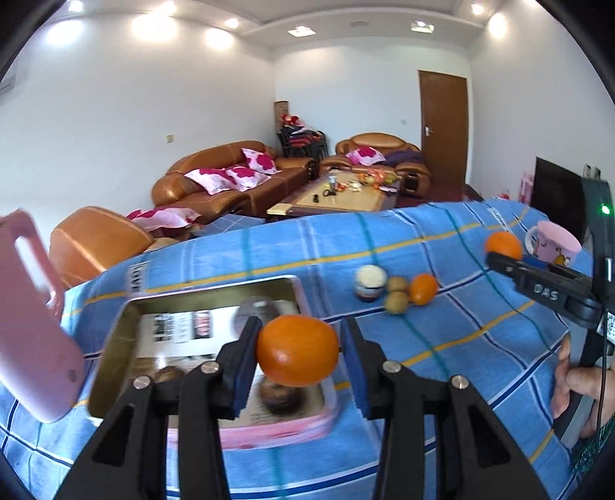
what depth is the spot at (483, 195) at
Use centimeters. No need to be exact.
roughly 272cm
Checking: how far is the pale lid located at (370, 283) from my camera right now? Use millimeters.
roughly 249mm
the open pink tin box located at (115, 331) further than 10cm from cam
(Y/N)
Y
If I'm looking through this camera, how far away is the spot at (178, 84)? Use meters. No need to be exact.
roughly 1.85m
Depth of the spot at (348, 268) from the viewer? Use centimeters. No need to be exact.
roughly 29cm
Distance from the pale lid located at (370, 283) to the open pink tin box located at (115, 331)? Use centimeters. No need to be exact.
roughly 28cm
